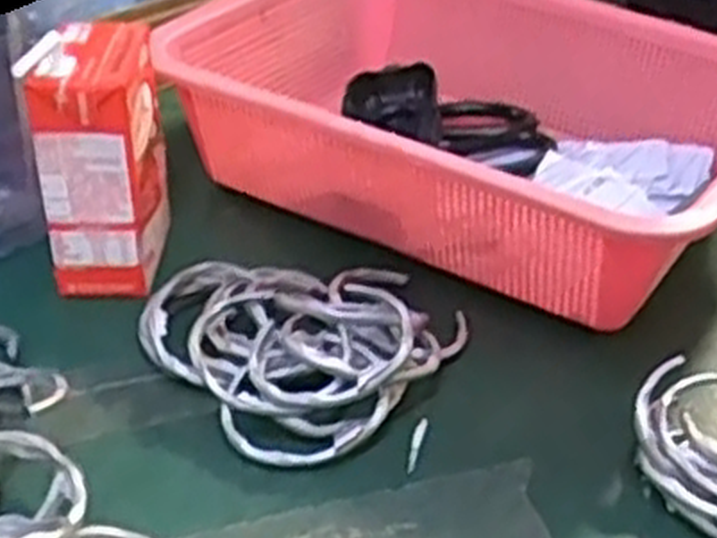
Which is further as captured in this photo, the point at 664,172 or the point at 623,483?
the point at 664,172

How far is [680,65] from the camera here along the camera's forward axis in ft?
1.93

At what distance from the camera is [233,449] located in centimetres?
42.9

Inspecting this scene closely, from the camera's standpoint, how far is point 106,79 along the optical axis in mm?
456

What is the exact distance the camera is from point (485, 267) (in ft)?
1.66

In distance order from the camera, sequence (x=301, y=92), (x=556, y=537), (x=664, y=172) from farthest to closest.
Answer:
(x=301, y=92) > (x=664, y=172) > (x=556, y=537)

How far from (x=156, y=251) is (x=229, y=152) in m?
0.07

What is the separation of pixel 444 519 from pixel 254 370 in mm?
98

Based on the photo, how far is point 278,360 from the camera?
0.45 metres

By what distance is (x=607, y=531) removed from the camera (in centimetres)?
40.2

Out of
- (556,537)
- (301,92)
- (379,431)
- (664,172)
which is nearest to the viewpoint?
(556,537)

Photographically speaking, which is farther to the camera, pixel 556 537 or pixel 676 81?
pixel 676 81

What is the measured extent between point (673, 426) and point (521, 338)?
93 millimetres

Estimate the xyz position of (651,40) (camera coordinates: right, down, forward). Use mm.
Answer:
(163, -127, 597)

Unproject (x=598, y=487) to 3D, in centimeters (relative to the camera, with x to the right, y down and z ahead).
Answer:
(9.3, 8.5, 41.8)

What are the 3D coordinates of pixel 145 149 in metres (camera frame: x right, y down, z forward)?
(-0.097, -0.055, 0.511)

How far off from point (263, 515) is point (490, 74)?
36.4 cm

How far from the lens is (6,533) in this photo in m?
0.37

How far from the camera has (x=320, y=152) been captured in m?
0.52

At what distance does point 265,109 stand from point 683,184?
0.22 meters

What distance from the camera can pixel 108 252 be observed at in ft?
1.62

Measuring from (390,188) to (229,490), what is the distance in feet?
0.54
